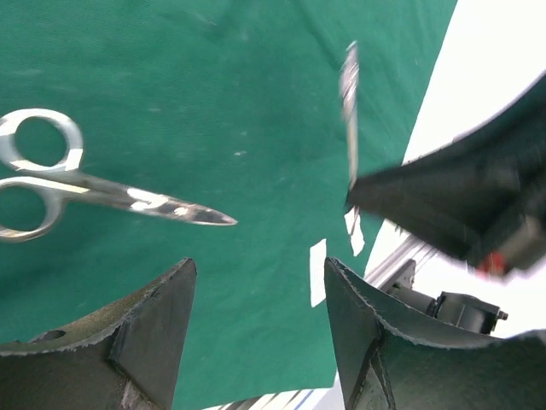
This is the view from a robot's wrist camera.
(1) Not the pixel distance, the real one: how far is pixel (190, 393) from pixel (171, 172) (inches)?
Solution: 6 in
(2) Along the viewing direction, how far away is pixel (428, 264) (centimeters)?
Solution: 68 cm
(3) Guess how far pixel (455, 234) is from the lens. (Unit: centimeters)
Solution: 20 cm
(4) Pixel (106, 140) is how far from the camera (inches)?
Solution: 6 in
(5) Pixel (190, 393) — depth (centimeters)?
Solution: 24 cm
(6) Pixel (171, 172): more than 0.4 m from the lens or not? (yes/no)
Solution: no
